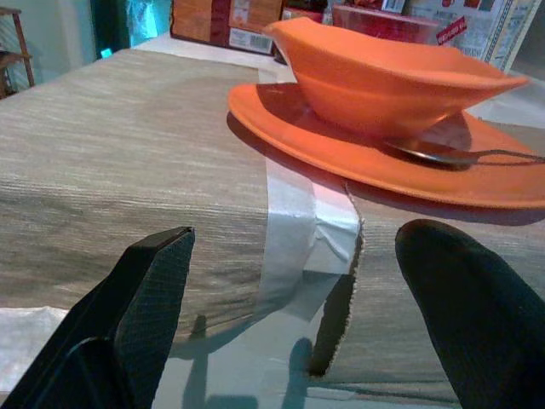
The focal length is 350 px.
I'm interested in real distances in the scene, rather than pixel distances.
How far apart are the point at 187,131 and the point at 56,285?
11.7 cm

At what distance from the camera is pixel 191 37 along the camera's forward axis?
1.753 feet

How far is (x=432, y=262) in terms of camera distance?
3.39 inches

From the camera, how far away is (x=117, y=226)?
0.527 feet

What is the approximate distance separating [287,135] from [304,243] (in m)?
0.089

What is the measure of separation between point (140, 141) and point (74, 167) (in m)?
0.046

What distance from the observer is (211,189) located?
0.561 ft

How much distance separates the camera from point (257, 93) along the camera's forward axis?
0.938 feet

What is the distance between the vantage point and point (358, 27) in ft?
1.303

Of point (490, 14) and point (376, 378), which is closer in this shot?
point (376, 378)

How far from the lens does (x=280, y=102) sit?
0.286m

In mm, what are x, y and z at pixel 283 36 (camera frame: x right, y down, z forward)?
(5, -104, 212)

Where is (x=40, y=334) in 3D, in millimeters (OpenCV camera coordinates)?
(-135, 74, 199)

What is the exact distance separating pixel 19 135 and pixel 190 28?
1.357 ft

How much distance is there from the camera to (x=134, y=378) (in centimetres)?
6.6

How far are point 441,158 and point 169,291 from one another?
7.83 inches

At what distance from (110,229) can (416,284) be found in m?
0.134

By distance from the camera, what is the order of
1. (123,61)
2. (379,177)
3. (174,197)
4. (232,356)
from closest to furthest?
1. (174,197)
2. (379,177)
3. (232,356)
4. (123,61)

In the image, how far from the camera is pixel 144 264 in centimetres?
7.6

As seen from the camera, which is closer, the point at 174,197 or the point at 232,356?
the point at 174,197

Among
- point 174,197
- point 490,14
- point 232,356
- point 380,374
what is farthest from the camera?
point 490,14

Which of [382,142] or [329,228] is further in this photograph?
[382,142]

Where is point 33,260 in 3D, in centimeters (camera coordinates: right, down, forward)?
(-12.1, 2.7, 17.3)
